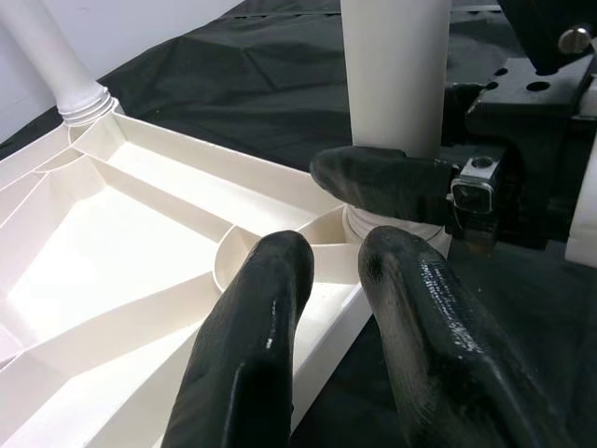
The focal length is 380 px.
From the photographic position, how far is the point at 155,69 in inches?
17.66

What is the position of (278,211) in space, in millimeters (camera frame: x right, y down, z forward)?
(-15, -8, 241)

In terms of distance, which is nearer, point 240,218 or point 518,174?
point 518,174

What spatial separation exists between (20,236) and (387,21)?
0.885ft

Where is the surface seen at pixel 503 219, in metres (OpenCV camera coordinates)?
(0.064, -0.001, 0.122)

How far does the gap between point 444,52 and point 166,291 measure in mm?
155

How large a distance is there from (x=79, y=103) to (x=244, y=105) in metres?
0.141

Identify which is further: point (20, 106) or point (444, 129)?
point (20, 106)

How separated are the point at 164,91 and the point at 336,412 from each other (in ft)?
1.206

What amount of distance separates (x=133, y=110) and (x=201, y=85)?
73 millimetres

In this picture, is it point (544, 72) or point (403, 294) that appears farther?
point (544, 72)

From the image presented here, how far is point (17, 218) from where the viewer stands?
263 mm

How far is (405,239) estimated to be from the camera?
8.5 cm

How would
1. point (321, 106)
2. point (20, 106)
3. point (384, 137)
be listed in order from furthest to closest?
1. point (20, 106)
2. point (321, 106)
3. point (384, 137)

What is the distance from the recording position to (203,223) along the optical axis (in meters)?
0.239

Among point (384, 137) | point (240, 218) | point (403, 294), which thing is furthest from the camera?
point (240, 218)

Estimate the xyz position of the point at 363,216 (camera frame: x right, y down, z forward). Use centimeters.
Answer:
(2.6, -0.3, 16.3)

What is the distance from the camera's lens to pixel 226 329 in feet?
0.203

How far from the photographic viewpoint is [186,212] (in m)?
0.250

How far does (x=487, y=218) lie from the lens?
0.119m

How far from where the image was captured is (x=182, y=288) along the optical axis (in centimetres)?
18.4

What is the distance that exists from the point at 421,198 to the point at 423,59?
0.046 metres

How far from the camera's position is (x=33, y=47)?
0.305 meters
